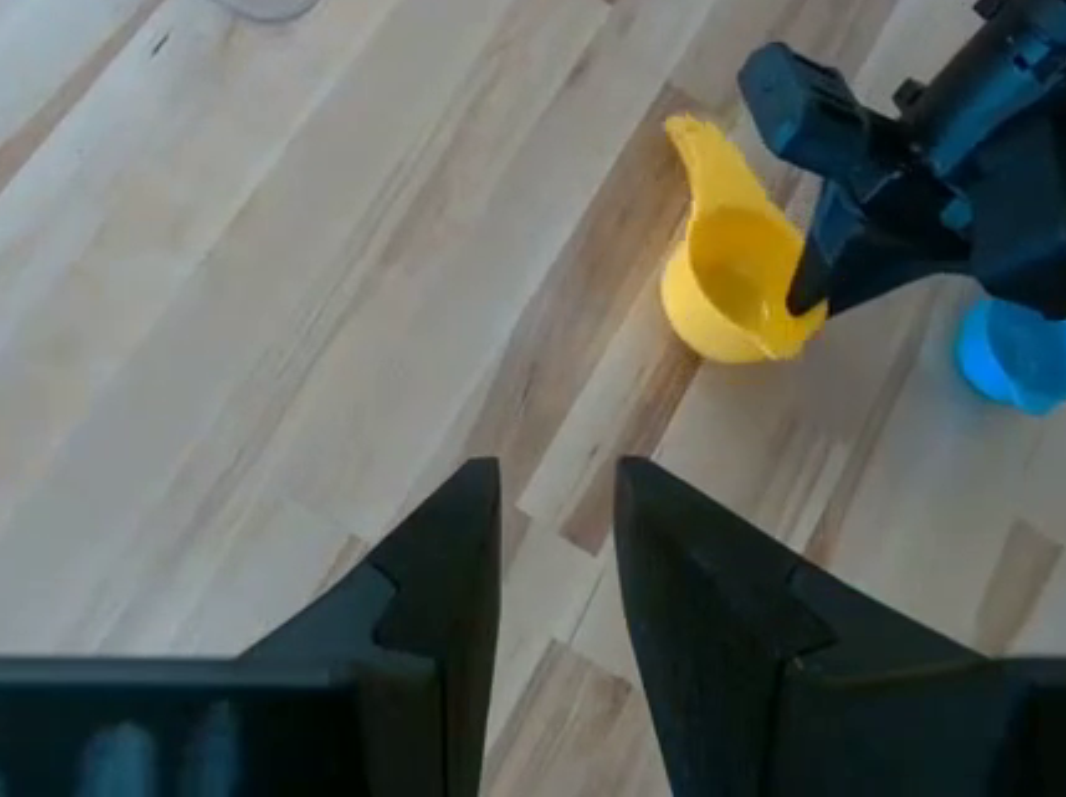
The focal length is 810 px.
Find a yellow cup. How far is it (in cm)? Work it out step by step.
Pixel: (731, 261)
Edges: (744, 160), (744, 361)
Size in pixels = 361 - 160 = 201 px
Actual size ≈ 9.6 cm
Depth = focal length * actual size / size in pixels = 810 * 9.6 / 201 = 38.7 cm
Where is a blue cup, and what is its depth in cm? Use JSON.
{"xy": [1025, 358], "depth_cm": 40.6}
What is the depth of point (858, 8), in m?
0.451
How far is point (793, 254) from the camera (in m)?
0.372
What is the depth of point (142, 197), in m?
0.362
